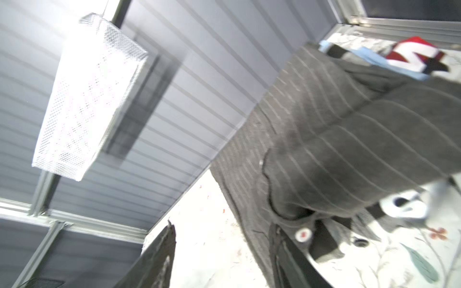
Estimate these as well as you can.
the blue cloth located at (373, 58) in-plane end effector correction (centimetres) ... 18.2 right, 8.4 up
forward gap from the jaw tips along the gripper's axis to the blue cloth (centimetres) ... 15.8
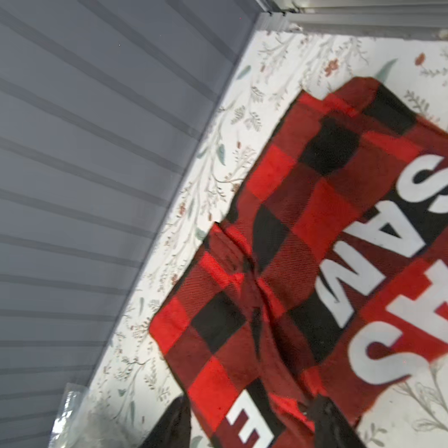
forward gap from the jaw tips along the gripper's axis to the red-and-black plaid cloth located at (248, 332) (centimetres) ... 11.0
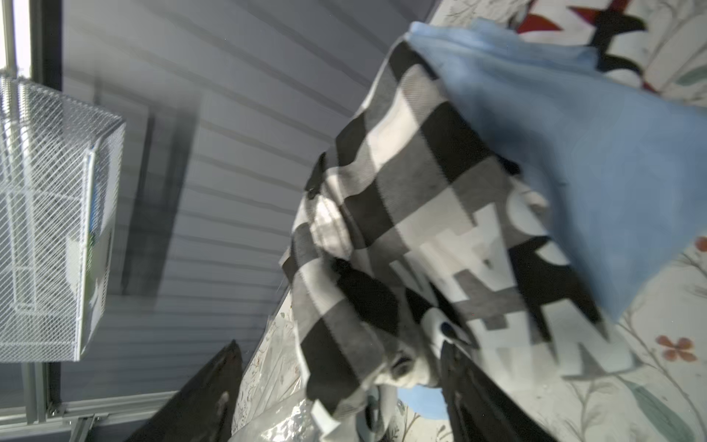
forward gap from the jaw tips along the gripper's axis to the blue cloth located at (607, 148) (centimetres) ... 4.0
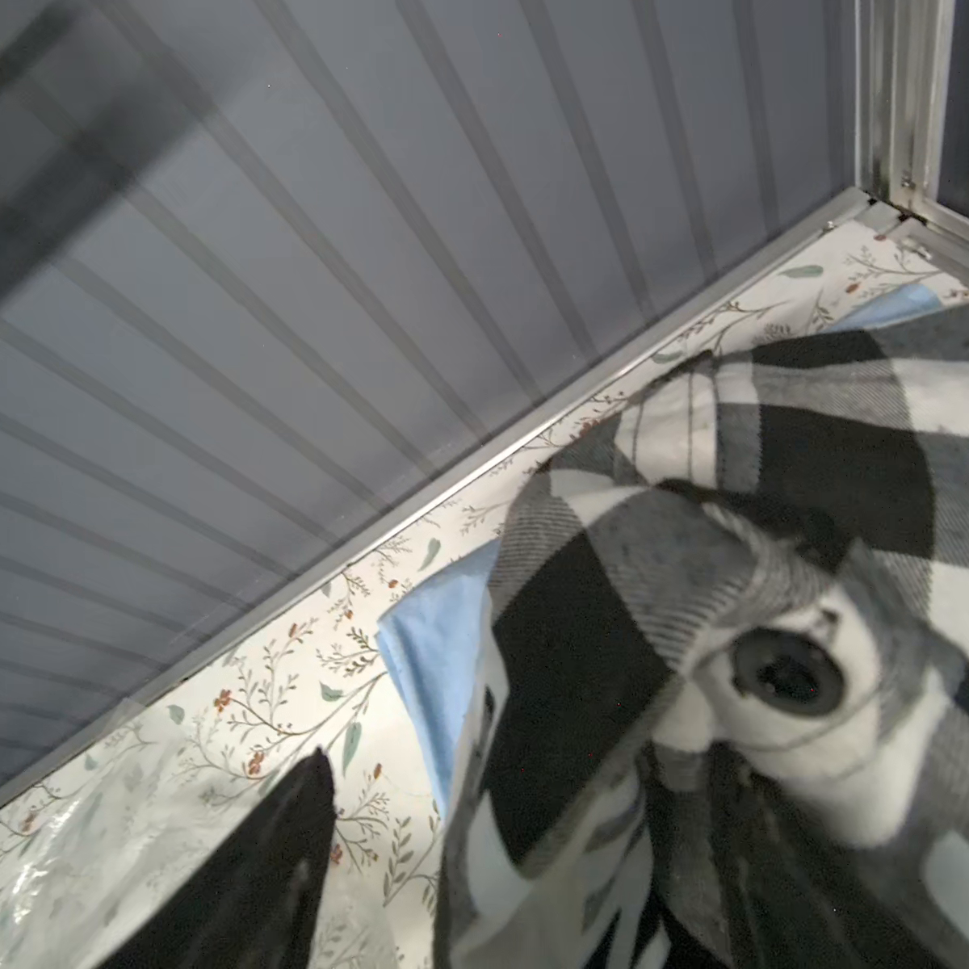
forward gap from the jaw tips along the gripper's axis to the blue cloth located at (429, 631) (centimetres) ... 10.7
